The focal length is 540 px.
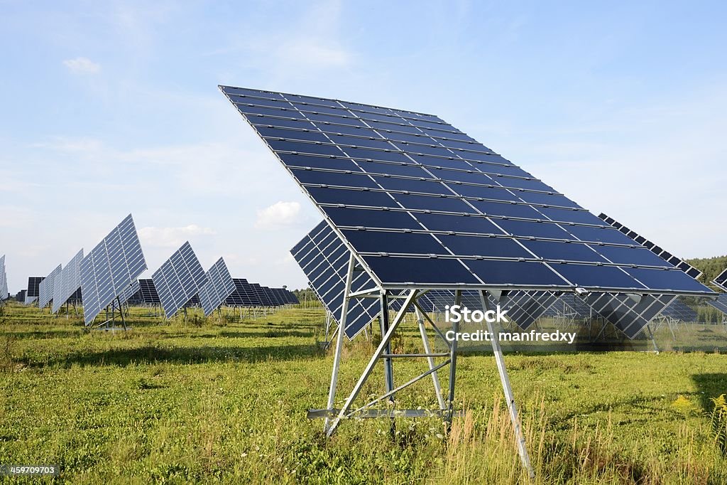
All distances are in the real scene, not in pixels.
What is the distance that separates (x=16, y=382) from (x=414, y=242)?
1303 cm

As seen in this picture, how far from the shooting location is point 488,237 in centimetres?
960

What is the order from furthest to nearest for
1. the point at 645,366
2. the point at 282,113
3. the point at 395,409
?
the point at 645,366, the point at 282,113, the point at 395,409

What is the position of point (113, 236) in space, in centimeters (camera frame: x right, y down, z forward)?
(-1792, -43, 3881)

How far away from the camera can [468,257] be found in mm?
8562

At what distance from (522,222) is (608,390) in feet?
26.0

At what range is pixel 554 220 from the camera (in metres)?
11.7

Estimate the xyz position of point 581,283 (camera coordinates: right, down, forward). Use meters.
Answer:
(3.46, 0.65, 8.62)

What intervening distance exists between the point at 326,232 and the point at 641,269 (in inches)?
769

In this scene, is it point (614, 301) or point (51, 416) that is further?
point (614, 301)

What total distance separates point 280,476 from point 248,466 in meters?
0.58

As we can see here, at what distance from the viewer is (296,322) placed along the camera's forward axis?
5006 cm

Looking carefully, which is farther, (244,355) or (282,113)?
(244,355)

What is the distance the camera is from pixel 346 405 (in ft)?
28.0

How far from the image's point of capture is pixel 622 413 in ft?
42.8

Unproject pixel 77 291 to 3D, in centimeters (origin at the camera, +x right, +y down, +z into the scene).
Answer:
(-2434, 420, 4616)

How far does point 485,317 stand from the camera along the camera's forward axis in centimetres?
797

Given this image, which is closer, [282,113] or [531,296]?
[282,113]

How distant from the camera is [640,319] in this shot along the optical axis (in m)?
32.0

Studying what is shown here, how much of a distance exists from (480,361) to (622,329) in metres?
16.4

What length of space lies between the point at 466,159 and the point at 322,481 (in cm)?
906

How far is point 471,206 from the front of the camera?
10.8 metres

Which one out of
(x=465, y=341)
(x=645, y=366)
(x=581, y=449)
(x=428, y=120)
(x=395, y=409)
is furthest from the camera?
(x=465, y=341)
